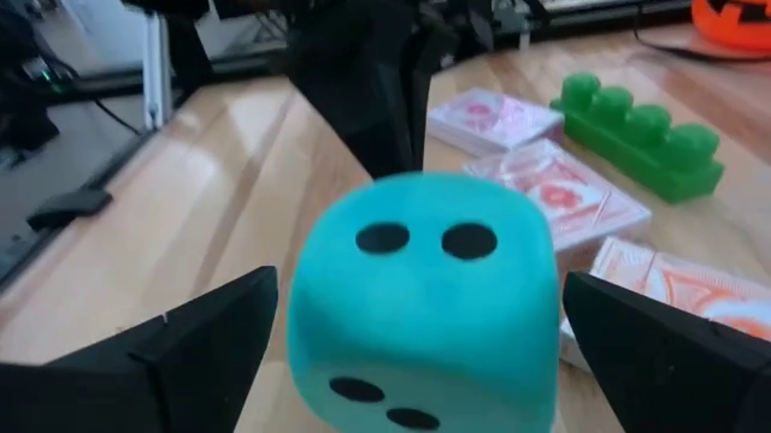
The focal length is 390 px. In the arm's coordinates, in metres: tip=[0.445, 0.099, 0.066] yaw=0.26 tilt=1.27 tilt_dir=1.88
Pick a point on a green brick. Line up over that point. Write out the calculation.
Green brick: at (659, 154)
Spot straight below the gripper: (424, 285)
Offset right in the image ≈ 0.147 m
Offset up in the image ≈ 0.133 m
Image right, in the arm's axes = (cos(yaw), sin(yaw)) = (cos(0.26), sin(0.26)) = (0.966, 0.257)
Image up, in the arm's axes = (-sin(yaw), cos(yaw)) = (-0.257, 0.966)
Move = offset right · image right + offset up · image up = 0.147 · (0.966, 0.257) + 0.133 · (-0.257, 0.966) = (0.108, 0.166) m
New position = tip + move = (0.445, 0.099) + (0.108, 0.166) = (0.553, 0.265) m
Distance to move = √(0.108² + 0.166²) = 0.198 m
Lined up to begin with (within 0.02 m)? 0.198 ≥ 0.02, so no
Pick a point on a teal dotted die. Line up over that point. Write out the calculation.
Teal dotted die: at (464, 304)
Spot straight below the gripper: (424, 285)
Offset right in the image ≈ 0.009 m
Offset up in the image ≈ -0.009 m
Image right, in the arm's axes = (cos(yaw), sin(yaw)) = (cos(0.26), sin(0.26)) = (0.966, 0.257)
Image up, in the arm's axes = (-sin(yaw), cos(yaw)) = (-0.257, 0.966)
Move = offset right · image right + offset up · image up = 0.009 · (0.966, 0.257) + (-0.009) · (-0.257, 0.966) = (0.011, -0.006) m
New position = tip + move = (0.445, 0.099) + (0.011, -0.006) = (0.456, 0.093) m
Distance to move = √(0.011² + (-0.006)²) = 0.013 m
Lined up to begin with (within 0.02 m)? 0.013 < 0.02, so yes
